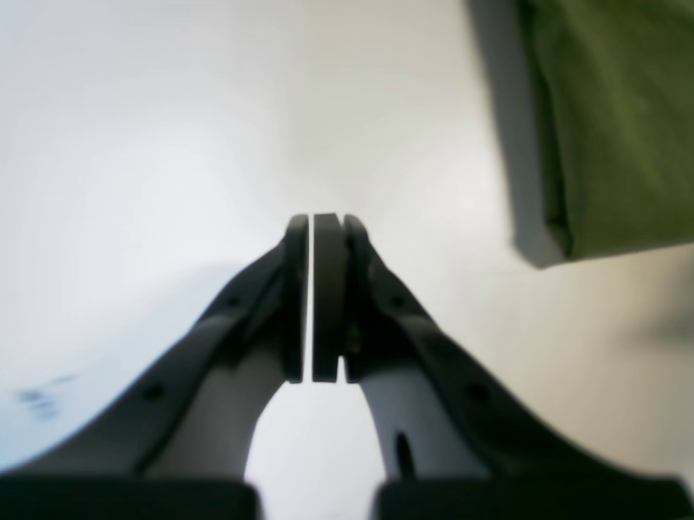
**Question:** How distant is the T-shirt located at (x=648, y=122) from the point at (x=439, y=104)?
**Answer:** Going straight from the point at (x=439, y=104) to the T-shirt located at (x=648, y=122) covers 0.087 m.

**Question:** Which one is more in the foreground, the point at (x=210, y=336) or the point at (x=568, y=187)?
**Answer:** Of the point at (x=210, y=336) and the point at (x=568, y=187), the shallower in depth is the point at (x=210, y=336).

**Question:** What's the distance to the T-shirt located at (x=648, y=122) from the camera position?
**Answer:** The T-shirt located at (x=648, y=122) has a depth from the camera of 0.167 m.

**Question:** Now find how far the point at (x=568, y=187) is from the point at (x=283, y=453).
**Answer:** The 3D distance between the point at (x=283, y=453) and the point at (x=568, y=187) comes to 0.148 m.

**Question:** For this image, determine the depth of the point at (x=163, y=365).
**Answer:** The camera sees the point at (x=163, y=365) at a depth of 0.065 m.

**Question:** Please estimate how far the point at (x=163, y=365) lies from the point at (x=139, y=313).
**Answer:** The straight-line distance between the point at (x=163, y=365) and the point at (x=139, y=313) is 0.081 m.

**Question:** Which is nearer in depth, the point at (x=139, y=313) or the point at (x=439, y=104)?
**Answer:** For the point at (x=139, y=313) versus the point at (x=439, y=104), closer to the camera is the point at (x=139, y=313).

